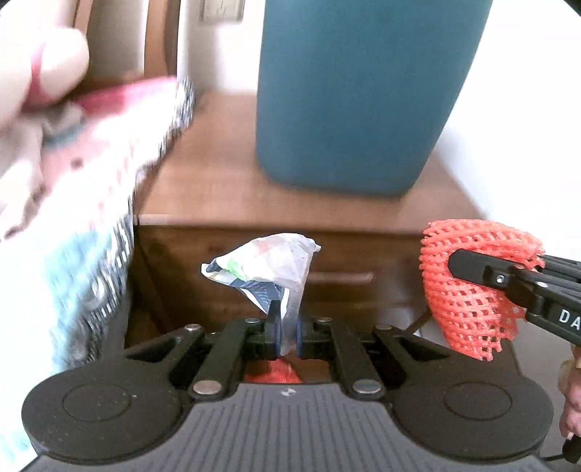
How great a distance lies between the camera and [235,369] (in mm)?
66

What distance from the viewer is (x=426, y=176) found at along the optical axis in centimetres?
35.0

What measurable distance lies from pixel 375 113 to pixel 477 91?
0.394 meters

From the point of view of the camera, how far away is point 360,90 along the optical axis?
0.693 feet

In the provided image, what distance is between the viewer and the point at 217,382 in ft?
0.192

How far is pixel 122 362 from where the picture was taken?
0.060m

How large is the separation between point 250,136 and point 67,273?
298 mm

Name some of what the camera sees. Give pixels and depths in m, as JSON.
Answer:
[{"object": "brown wooden nightstand", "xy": [218, 170], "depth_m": 0.298}, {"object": "blurred pink-and-white patterned blanket", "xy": [91, 174], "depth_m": 0.247}, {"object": "tall teal plastic bin", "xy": [355, 94], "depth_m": 0.215}]

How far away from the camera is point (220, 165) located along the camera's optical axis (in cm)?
30.6

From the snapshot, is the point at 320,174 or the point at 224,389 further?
the point at 320,174

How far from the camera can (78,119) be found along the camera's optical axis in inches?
12.18

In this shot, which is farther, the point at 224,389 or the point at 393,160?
the point at 393,160

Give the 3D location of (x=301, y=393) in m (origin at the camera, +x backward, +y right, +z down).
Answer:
(-0.056, 0.003, 0.036)

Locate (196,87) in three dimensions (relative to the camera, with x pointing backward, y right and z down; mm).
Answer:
(-507, -199, -337)

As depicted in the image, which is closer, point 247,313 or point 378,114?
point 378,114

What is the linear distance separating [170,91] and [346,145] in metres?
0.335

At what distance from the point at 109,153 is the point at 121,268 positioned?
17.7 centimetres

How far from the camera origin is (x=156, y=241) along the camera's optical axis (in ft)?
0.853
